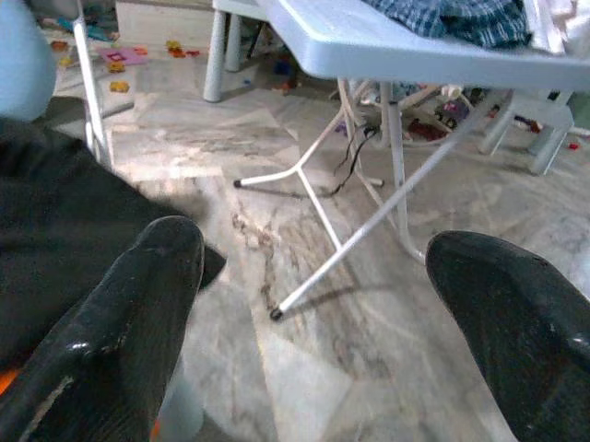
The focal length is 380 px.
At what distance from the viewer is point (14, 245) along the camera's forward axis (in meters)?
0.213

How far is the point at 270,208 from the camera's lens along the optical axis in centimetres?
129.9

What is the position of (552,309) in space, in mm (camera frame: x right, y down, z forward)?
(42, 15, 61)

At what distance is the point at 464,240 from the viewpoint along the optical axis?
8.8 centimetres

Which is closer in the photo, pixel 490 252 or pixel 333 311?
pixel 490 252

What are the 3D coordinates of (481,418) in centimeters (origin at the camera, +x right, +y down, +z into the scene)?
(43.7, 47.3, 89.2)

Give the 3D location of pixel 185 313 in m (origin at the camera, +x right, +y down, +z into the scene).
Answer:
(-0.028, 0.023, 0.092)

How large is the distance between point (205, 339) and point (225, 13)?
1319 millimetres

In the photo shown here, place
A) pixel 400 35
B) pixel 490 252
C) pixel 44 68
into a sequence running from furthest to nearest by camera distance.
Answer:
1. pixel 44 68
2. pixel 400 35
3. pixel 490 252

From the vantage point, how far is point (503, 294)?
7.1 centimetres

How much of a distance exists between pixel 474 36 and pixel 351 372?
29.57 inches

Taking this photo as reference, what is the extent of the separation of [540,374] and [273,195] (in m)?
1.301

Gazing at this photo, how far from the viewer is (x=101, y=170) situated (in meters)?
0.345

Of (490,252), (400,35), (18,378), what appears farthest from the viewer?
(400,35)

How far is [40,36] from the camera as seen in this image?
2.299 ft

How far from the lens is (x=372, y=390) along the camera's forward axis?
89.2 centimetres

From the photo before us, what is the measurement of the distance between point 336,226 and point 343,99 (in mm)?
423

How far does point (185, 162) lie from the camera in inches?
54.91

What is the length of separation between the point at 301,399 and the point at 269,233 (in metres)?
0.521

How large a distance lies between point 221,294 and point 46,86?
0.610 meters

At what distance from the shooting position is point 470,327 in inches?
3.27

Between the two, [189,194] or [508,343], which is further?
[189,194]
